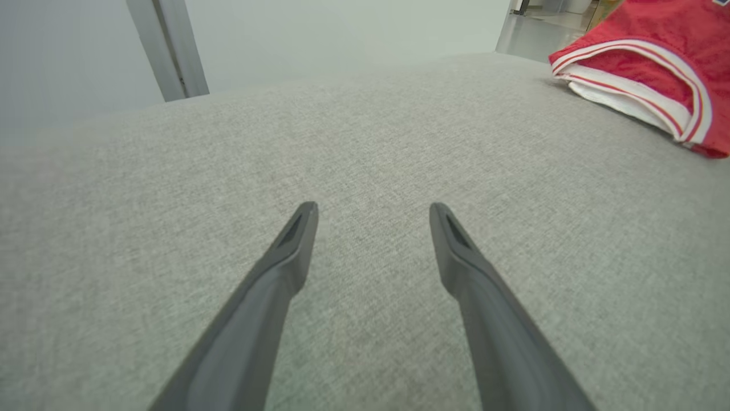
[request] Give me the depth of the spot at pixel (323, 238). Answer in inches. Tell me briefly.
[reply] The spot at pixel (323, 238) sits 4.9 inches from the camera.
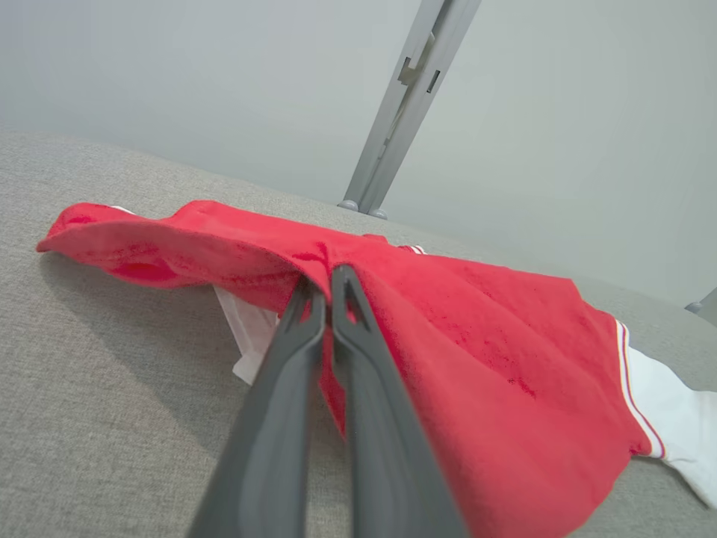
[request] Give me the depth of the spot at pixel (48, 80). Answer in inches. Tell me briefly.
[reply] The spot at pixel (48, 80) sits 19.0 inches from the camera.
